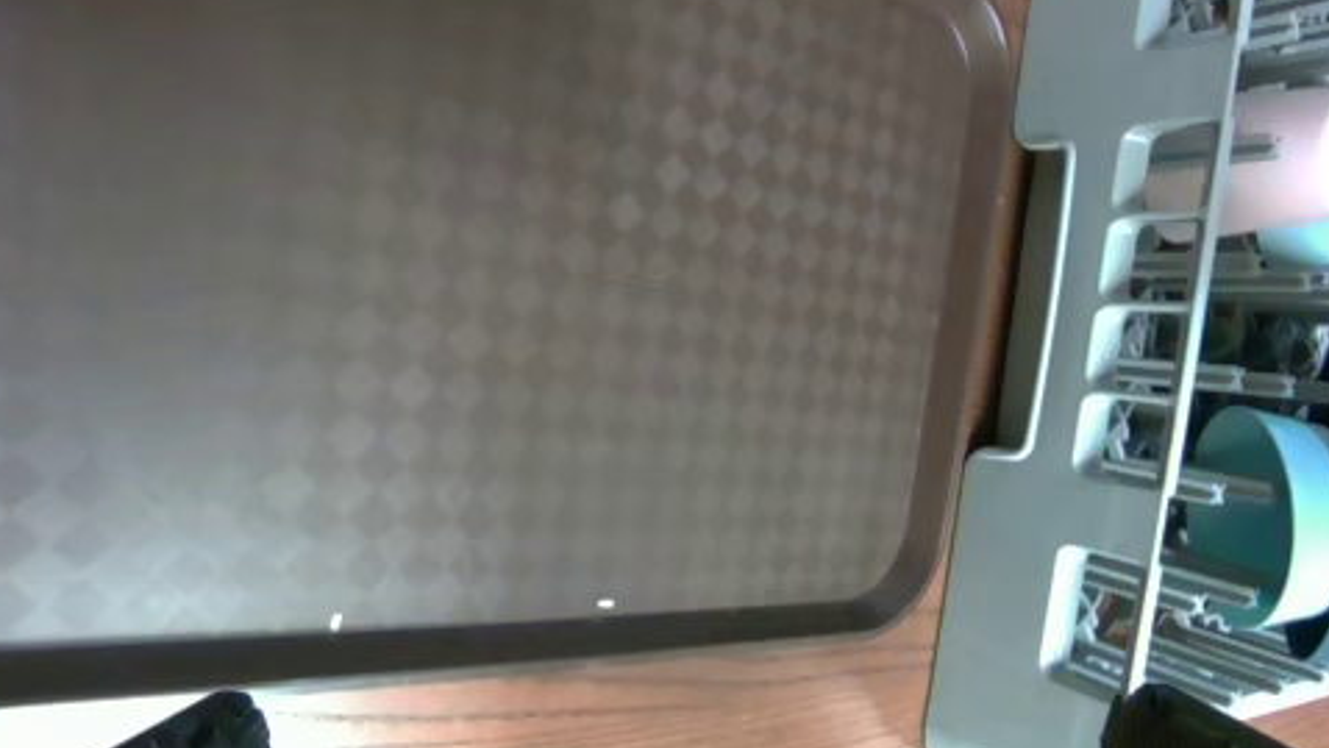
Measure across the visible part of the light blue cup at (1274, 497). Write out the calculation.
Actual size ≈ 10.6 cm
Edges: (1248, 625), (1291, 418)
Apparent size = √((1291 - 1248)² + (625 - 418)²) = 211 px
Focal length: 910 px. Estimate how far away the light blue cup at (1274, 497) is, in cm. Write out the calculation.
Depth = focal length · actual size / apparent size = 910 · 10.6 / 211 = 45.7 cm
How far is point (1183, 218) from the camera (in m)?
0.37
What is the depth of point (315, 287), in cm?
27.8
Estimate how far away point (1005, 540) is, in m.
0.43
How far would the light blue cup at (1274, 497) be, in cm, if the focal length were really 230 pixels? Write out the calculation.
Depth = focal length · actual size / apparent size = 230 · 10.6 / 211 = 11.6 cm
